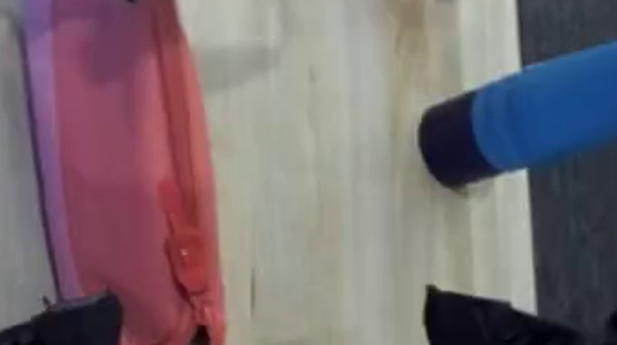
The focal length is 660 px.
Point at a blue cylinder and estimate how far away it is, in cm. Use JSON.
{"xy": [570, 102], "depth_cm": 45.4}
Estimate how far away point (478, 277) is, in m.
0.581
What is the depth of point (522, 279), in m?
0.616
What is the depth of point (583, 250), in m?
2.241
